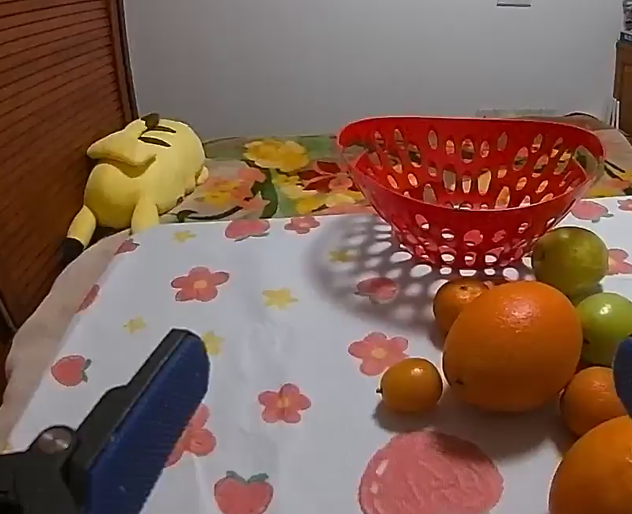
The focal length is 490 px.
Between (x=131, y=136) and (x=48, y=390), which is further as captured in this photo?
(x=131, y=136)

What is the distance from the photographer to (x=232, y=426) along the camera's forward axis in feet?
0.977

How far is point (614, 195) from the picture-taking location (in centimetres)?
105.1

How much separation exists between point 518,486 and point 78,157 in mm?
1087

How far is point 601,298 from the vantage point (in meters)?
0.288

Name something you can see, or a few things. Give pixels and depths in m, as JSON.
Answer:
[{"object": "white cloth", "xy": [291, 461], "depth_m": 0.272}, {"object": "red perforated basket", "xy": [469, 188], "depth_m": 0.519}, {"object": "yellow plush toy", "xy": [144, 172], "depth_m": 1.021}]

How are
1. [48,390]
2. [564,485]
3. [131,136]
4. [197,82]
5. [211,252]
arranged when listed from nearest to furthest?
[564,485] → [48,390] → [211,252] → [131,136] → [197,82]

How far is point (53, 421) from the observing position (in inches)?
11.85

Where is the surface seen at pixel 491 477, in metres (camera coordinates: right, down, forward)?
(0.092, 0.127, 0.242)

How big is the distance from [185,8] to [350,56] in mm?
815

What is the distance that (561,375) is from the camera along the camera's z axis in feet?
0.807

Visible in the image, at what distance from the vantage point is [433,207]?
0.338 m

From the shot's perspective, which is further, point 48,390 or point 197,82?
point 197,82

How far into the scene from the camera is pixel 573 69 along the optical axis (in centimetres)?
202.3

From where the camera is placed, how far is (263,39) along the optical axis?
6.737 feet

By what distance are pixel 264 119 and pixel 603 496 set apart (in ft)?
7.428

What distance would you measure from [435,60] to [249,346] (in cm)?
204.5

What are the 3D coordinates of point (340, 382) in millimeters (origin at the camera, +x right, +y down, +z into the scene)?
(14, 85, 324)
